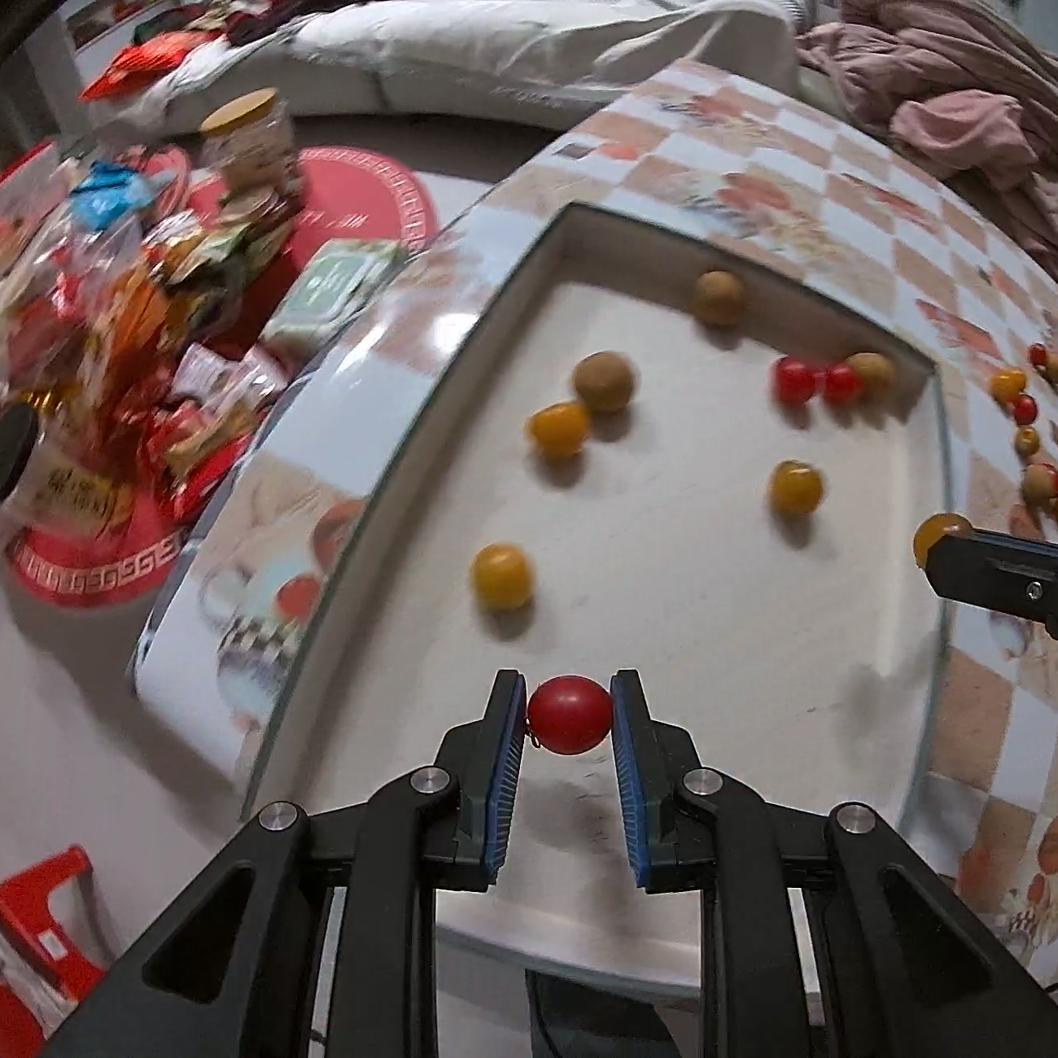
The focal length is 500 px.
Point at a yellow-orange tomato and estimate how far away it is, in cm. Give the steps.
Pixel: (561, 427)
Endpoints: (533, 440), (589, 421)
Size in pixels = sqrt((589 - 533)^2 + (440 - 421)^2) = 59 px
True size: about 2.2 cm
Distance = focal length * true size / size in pixels = 500 * 2.2 / 59 = 18.6 cm
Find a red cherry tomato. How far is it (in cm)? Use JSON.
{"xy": [570, 710], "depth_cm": 11.1}
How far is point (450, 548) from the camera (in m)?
0.176
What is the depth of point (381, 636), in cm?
16.5
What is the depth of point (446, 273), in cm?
22.3
